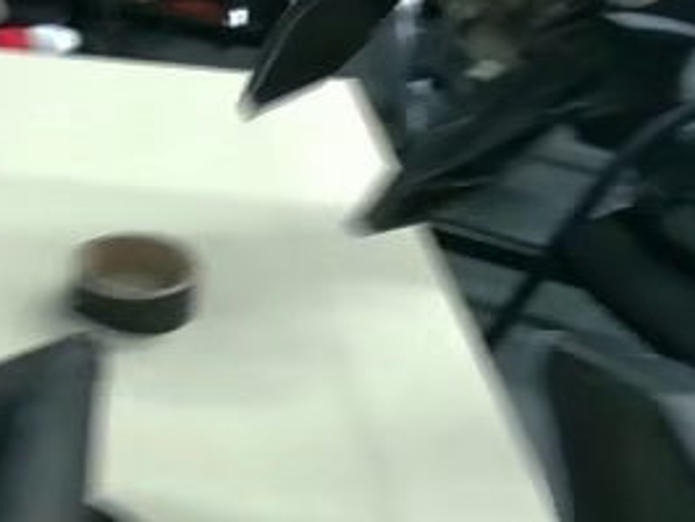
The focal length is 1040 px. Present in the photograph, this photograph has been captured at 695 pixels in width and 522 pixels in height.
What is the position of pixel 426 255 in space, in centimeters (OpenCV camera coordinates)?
(3.4, -0.2, 47.6)

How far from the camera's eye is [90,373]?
103 mm

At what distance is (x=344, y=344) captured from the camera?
0.40 metres

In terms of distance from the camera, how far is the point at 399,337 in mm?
411

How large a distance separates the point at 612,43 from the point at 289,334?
0.17 m

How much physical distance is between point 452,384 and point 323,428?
0.206ft

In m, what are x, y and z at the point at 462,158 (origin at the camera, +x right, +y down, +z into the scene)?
(0.030, -0.027, 0.284)

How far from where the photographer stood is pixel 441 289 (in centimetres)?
45.1

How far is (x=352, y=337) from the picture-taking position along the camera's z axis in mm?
404

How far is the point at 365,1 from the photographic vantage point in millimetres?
319

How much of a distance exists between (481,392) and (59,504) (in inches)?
12.59

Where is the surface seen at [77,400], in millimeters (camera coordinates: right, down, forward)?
(-25, 13, 93)

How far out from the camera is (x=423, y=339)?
413 mm

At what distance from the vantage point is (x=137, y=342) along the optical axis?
14.75 inches

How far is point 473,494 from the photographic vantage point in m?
0.33

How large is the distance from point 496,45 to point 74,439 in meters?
0.23
